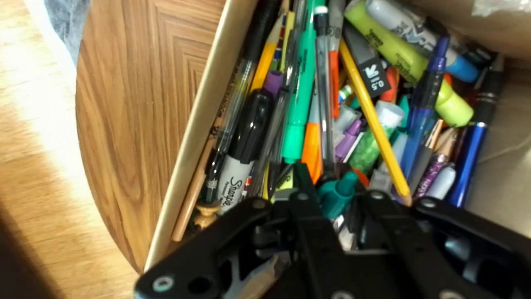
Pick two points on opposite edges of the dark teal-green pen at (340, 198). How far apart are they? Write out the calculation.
Actual span: about 1.5 cm
Edges: (333, 180), (345, 208)
Span in pixels = sqrt((345 - 333)^2 + (208 - 180)^2) = 30 px
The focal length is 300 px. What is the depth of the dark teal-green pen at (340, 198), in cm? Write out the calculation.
Depth = focal length * actual span / span in pixels = 300 * 1.5 / 30 = 15.0 cm
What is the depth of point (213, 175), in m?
0.210
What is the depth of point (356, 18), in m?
0.183
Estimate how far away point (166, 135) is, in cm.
26.5
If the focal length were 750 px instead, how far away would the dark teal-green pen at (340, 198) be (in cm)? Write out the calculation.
Depth = focal length * actual span / span in pixels = 750 * 1.5 / 30 = 37.5 cm
